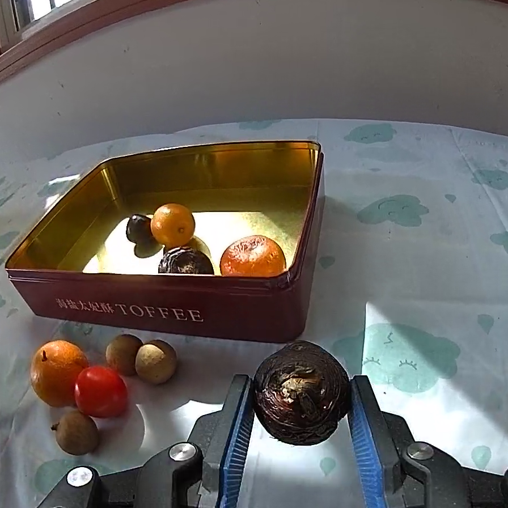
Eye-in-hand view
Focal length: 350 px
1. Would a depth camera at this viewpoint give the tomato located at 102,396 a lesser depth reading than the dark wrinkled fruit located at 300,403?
No.
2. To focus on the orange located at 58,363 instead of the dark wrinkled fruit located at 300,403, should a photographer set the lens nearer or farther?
Farther.
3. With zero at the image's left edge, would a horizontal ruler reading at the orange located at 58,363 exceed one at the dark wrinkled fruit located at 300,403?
No.
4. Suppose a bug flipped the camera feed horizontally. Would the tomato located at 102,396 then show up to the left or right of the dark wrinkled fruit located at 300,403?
Right.
